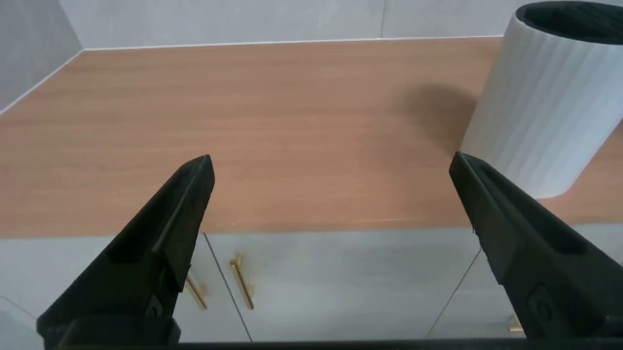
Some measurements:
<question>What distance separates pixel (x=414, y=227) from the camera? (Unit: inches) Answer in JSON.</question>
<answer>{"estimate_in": 16.5}</answer>
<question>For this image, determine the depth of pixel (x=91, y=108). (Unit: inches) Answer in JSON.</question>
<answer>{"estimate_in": 24.9}</answer>
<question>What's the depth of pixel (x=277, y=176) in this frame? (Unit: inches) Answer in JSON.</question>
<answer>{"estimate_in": 19.1}</answer>
